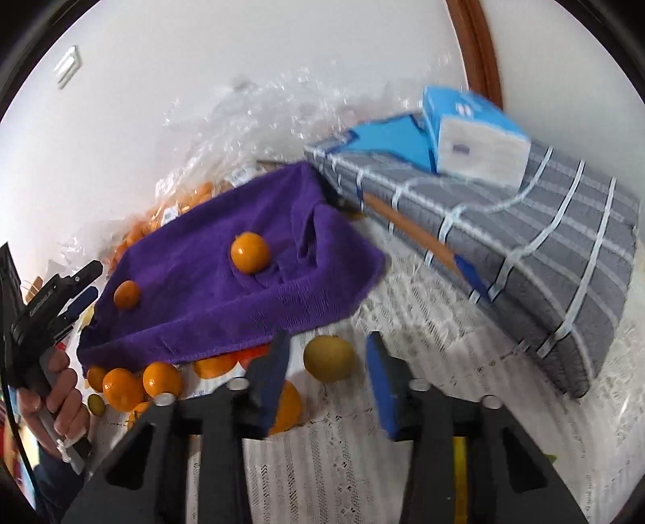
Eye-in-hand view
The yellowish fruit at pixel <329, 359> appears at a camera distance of 11.9 cm.
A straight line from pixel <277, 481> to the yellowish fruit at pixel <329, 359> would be 7.6 cm long.
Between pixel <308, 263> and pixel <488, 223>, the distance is 12.3 cm.
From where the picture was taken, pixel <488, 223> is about 11.7 cm away.
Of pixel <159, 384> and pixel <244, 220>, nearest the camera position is pixel <159, 384>.
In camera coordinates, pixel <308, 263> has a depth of 17.8 cm.
